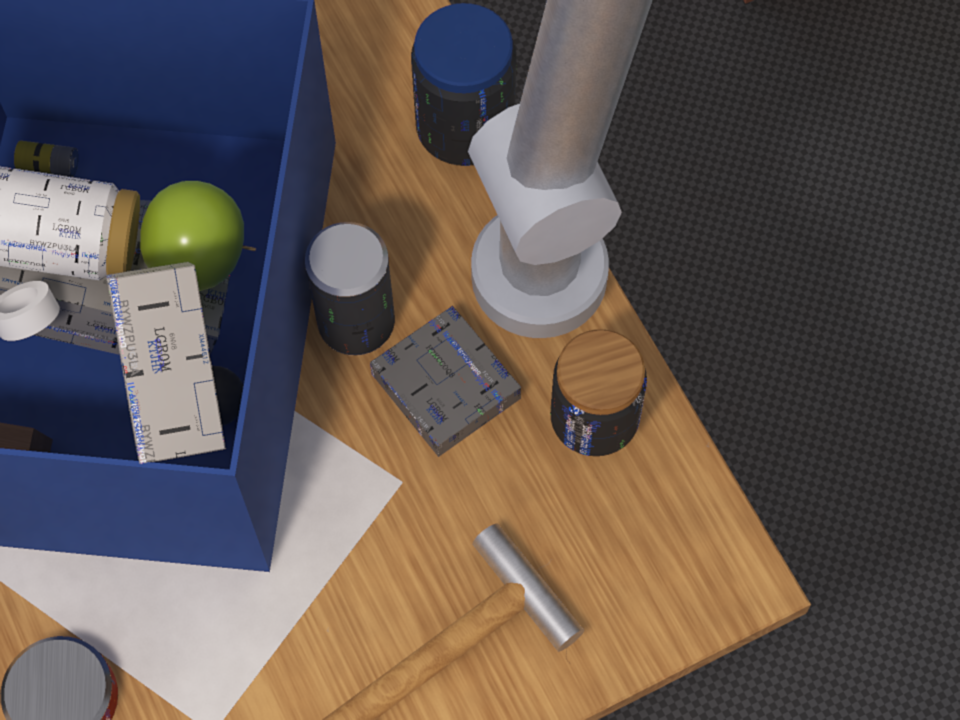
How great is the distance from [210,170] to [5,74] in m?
0.192

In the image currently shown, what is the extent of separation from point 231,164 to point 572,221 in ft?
1.230

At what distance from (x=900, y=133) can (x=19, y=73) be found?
1.244m

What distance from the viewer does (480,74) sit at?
4.964 feet

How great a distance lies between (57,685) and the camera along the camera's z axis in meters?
1.405

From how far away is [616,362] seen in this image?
144.0 centimetres

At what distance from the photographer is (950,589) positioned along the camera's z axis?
2.140 metres

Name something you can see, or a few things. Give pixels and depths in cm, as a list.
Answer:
- hammer (471,628): 143.1 cm

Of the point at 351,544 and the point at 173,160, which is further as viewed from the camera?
the point at 173,160

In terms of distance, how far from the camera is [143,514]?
137.4cm

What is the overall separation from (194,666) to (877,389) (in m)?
1.086

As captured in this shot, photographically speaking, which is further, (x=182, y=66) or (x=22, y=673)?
(x=182, y=66)

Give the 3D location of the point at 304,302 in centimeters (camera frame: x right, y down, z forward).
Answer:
(-14.6, -4.8, 153.4)

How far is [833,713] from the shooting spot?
2.082 m

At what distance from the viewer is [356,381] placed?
5.069ft

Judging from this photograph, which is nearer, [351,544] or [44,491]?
[44,491]

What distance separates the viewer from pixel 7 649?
1453 mm

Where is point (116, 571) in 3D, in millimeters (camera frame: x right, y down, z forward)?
(-291, 170, 1478)
